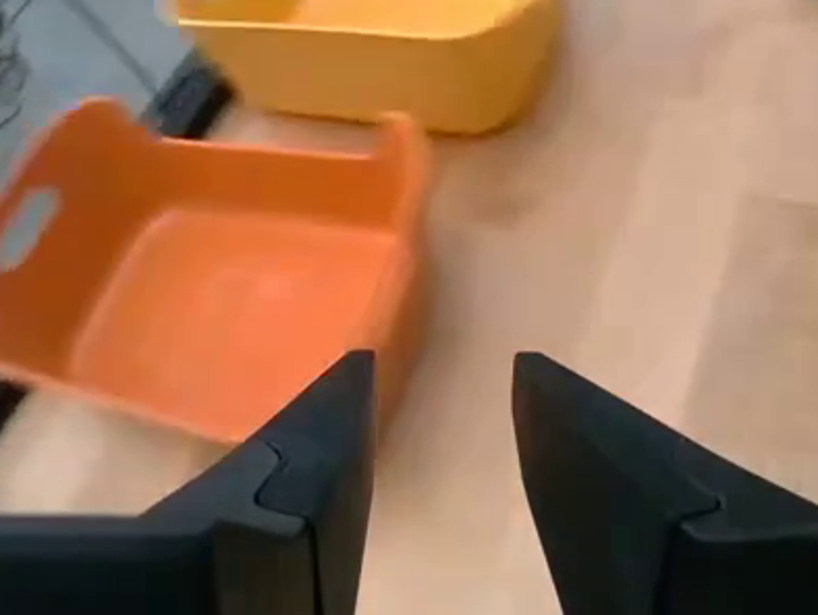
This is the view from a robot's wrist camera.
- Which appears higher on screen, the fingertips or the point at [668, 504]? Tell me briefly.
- In the shot, the fingertips appear higher than the point at [668, 504].
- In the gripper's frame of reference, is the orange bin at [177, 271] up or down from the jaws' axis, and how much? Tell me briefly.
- It's 6.6cm down in the gripper's frame.
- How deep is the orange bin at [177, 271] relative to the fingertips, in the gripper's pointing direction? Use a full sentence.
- The fingertips would draw level with the orange bin at [177, 271] after a forward move of 24.3cm.
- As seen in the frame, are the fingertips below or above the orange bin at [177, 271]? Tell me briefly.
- In the frame, the fingertips are below the orange bin at [177, 271].
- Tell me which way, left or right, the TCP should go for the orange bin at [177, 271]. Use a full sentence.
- The side of the gripper that the orange bin at [177, 271] is on is the left.
